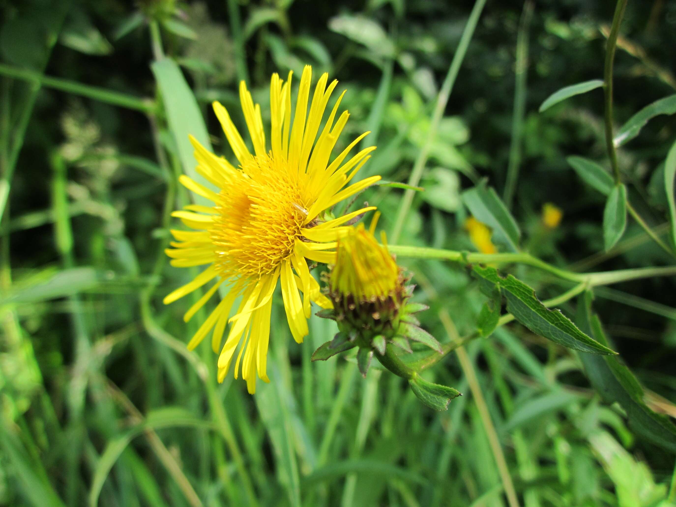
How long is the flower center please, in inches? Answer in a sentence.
Measured end to end, the flower center is approximately 0.6 inches.
